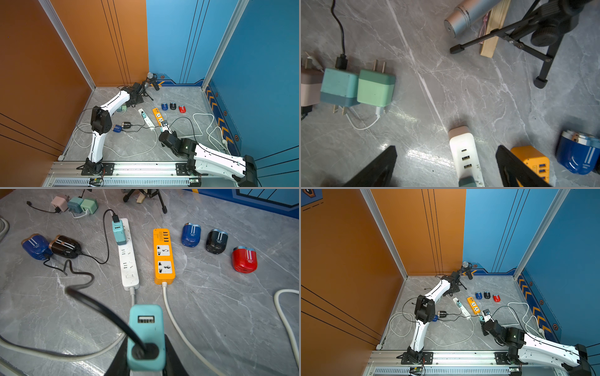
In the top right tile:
1. When you look at this picture and think about how far things are from the camera, which would you say is nearer, the microphone tripod at (543, 37) or the white power strip at (463, 155)?
The microphone tripod.
2. Estimate the distance from the camera to the point at (493, 97). (Unit: cm)
19.1 cm.
3. Distance of the point at (560, 7) from the lens (cm)?
9.3 cm.
4. Find the distance between the point at (401, 9) and the camera. (Unit: cm)
16.6 cm.
5. Please report the distance between the lens and the point at (416, 83). (Unit: cm)
17.8 cm.
6. Need depth of the point at (550, 62) from the camera. (Unit: cm)
14.3 cm.
7. Report the depth value at the point at (479, 130). (Unit: cm)
19.4 cm.
8. Depth estimate for the point at (567, 58), please. (Unit: cm)
19.6 cm.
